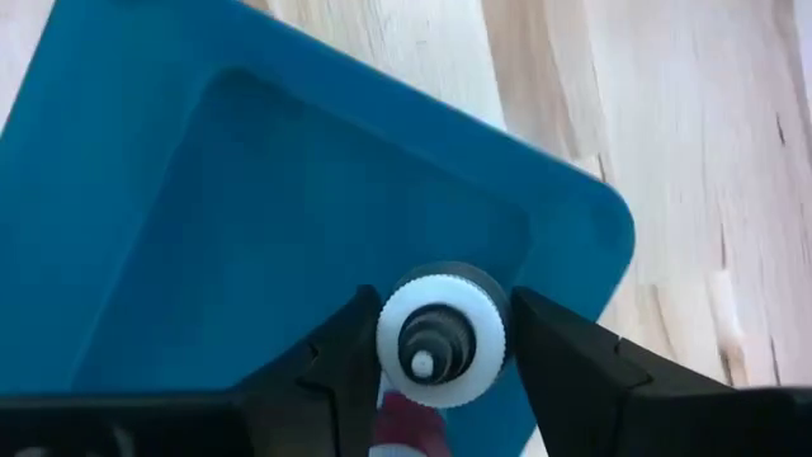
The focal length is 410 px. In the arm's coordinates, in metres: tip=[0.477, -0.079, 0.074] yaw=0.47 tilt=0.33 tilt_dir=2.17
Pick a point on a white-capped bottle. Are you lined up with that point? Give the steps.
White-capped bottle: at (442, 335)
Going straight down, the gripper lands at: (447, 301)
Offset right in the picture ≈ -0.003 m
Offset up in the picture ≈ -0.001 m
Picture right, in the arm's axes = (cos(yaw), sin(yaw)) = (cos(0.47), sin(0.47)) = (0.892, 0.453)
Picture up, in the arm's axes = (-sin(yaw), cos(yaw)) = (-0.453, 0.892)
Move = offset right · picture right + offset up · picture up = -0.003 · (0.892, 0.453) + (-0.001) · (-0.453, 0.892) = (-0.002, -0.002) m
Target = tip + move = (0.477, -0.079) + (-0.002, -0.002) = (0.475, -0.081) m
Length of the move = √((-0.002)² + (-0.002)²) = 0.003 m
Lined up (within 0.02 m)? 0.003 < 0.02, so yes
